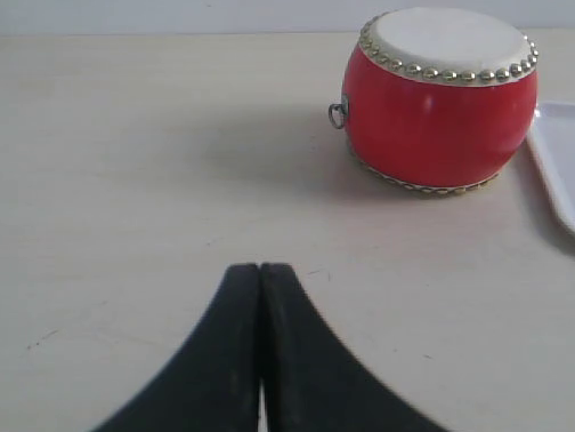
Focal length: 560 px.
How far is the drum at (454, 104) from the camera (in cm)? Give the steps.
True size: about 13.3 cm
Endpoints: (349, 61), (525, 133)
Apparent size = sqrt((525 - 349)^2 + (133 - 61)^2) = 190 px
Depth = focal length * true size / apparent size = 560 * 13.3 / 190 = 39.2 cm
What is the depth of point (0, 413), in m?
0.277
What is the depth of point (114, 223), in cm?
38.8
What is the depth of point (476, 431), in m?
0.273
